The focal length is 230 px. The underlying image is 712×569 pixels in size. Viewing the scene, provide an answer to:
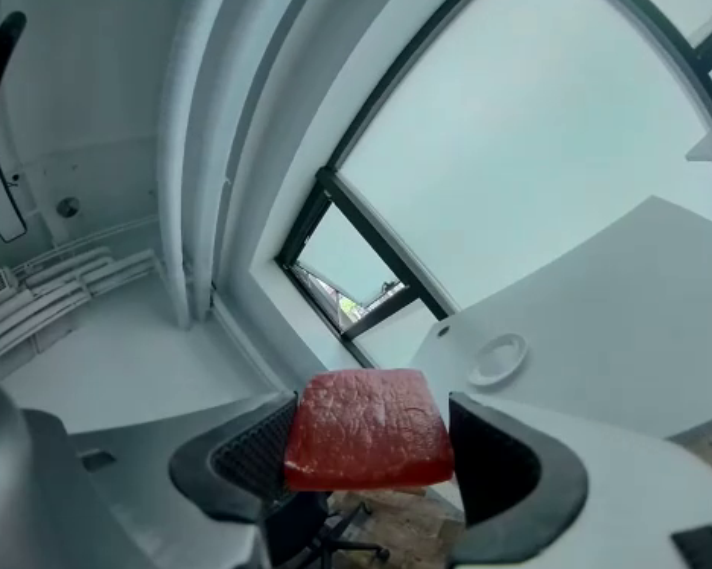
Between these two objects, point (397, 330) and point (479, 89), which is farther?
point (397, 330)

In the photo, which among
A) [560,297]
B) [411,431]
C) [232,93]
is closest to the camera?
[411,431]

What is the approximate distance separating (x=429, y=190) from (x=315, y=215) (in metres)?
0.741

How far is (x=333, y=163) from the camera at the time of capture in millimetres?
1190

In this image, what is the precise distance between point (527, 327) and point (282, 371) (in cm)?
210.3

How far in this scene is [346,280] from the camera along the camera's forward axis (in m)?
1.856

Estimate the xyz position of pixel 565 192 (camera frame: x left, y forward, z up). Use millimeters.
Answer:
(-831, 670, 365)

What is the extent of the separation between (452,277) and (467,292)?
11.6 centimetres

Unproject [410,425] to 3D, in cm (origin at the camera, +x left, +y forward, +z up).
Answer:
(-2.4, 9.5, -6.5)

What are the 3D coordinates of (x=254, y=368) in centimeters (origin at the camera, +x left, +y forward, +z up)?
(94.9, 200.8, -79.0)

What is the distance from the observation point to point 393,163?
1.052m

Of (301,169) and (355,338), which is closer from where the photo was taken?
(301,169)

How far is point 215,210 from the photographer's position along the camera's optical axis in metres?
1.152

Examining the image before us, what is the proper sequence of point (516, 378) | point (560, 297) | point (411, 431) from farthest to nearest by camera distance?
point (560, 297)
point (516, 378)
point (411, 431)

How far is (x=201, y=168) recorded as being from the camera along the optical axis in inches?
34.92

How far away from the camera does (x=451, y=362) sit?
0.577 metres

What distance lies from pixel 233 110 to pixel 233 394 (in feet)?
7.547

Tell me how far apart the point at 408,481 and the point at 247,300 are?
2141 mm

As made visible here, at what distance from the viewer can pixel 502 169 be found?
78.3 cm

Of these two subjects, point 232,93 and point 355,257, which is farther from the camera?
point 355,257

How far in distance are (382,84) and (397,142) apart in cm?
28.5

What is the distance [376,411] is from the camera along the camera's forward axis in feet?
0.329

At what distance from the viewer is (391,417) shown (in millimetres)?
97
